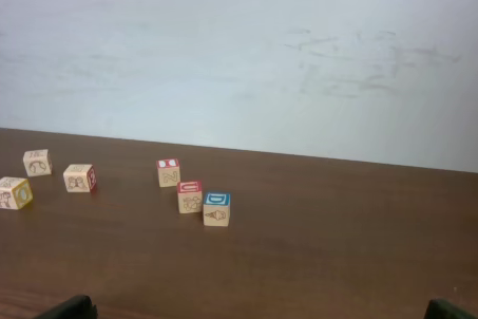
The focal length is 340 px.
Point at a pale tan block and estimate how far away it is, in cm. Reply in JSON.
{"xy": [11, 193], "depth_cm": 42.0}
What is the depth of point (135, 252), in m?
0.37
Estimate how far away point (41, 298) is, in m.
0.31
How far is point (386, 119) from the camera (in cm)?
58.4
